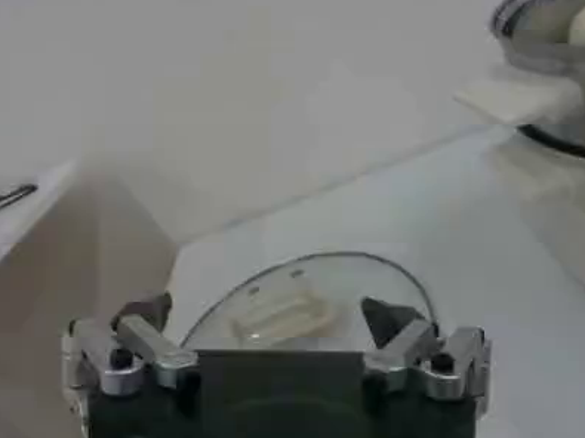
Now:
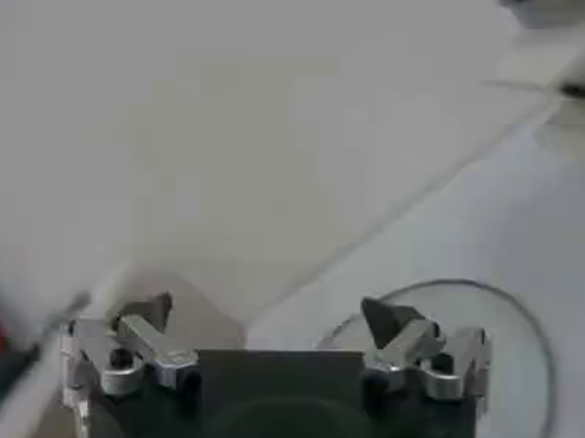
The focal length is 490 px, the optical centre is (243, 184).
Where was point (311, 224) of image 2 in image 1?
[262, 169]
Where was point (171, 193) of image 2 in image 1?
[137, 104]
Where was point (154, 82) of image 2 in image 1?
out of view
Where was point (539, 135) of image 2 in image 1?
[486, 156]
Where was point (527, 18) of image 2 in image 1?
[512, 55]
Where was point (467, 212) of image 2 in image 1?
[404, 197]
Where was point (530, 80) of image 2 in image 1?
[495, 114]
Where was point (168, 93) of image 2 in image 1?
[158, 5]
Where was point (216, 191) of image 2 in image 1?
[182, 115]
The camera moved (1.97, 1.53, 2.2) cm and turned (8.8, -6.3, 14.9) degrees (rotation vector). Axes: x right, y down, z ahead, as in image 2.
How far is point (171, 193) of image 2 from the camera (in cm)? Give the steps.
Match in image 1: (137, 104)
Lens distortion: small
Without the rotation = (137, 104) rotated by (-8.8, 6.3, -14.9) degrees = (186, 202)
Shift in x = 186 - 171 = 15 px
Pixels from centre = 186 - 243 = -57 px
Depth = (focal length × move right - pixels from centre × move ahead) / shift = (490 × 1.97 - (-57) × 2.2) / 15 = (965.3 - (-125.4)) / 15 = 1090.7 / 15 = 72.7 cm
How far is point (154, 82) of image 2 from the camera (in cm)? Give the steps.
Match in image 1: out of view, so can't triangulate
Estimated depth ≈ 69.2 cm
